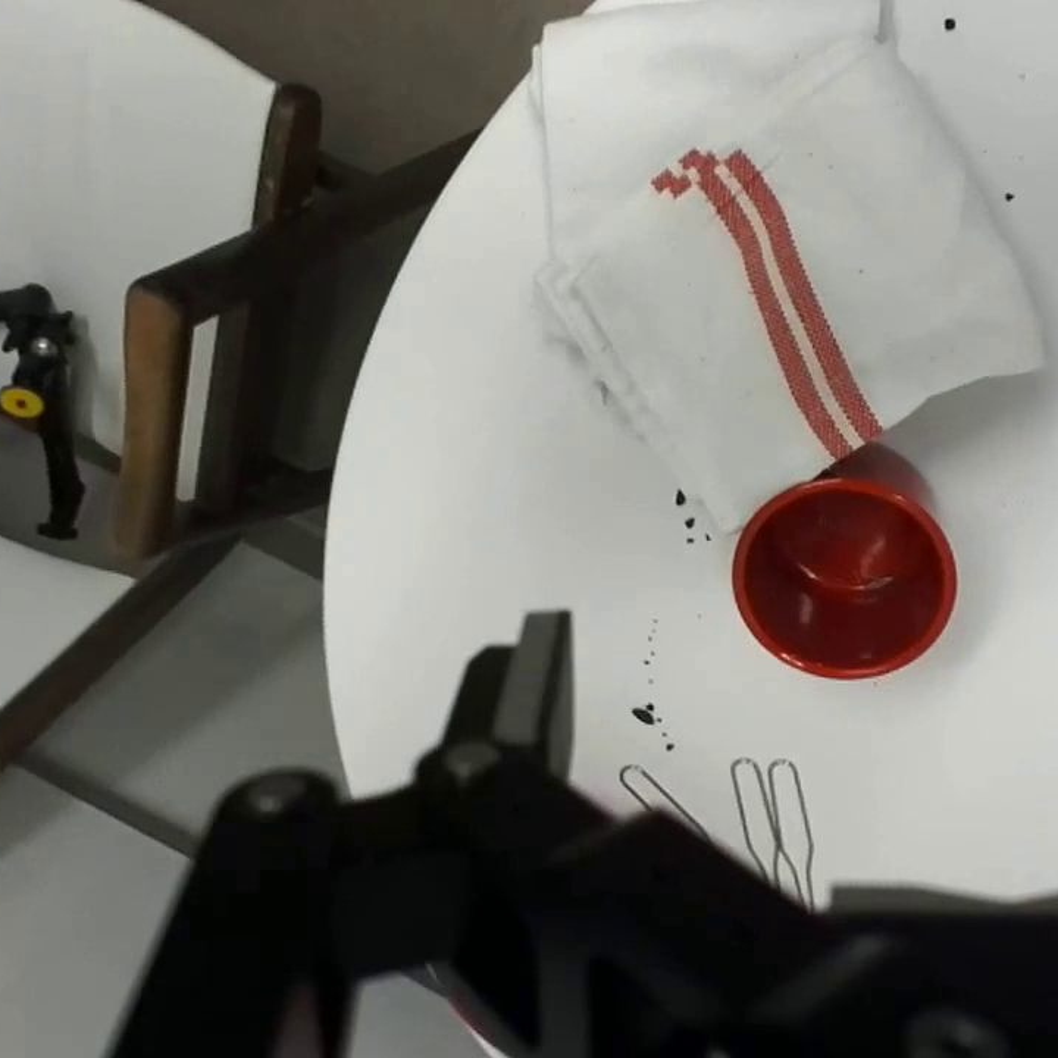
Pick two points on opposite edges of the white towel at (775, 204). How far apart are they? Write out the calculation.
Real span ~ 17.5 cm
Edges: (560, 321), (935, 119)
Span in the image = sqrt((935 - 560)**2 + (321 - 119)**2) = 426 px
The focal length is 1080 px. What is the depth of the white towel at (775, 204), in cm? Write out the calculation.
Depth = focal length * real span / span in the image = 1080 * 17.5 / 426 = 44.4 cm
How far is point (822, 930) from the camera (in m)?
0.09
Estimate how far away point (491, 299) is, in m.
0.54
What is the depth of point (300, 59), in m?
1.31
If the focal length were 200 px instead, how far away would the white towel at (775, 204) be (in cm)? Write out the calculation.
Depth = focal length * real span / span in the image = 200 * 17.5 / 426 = 8.2 cm
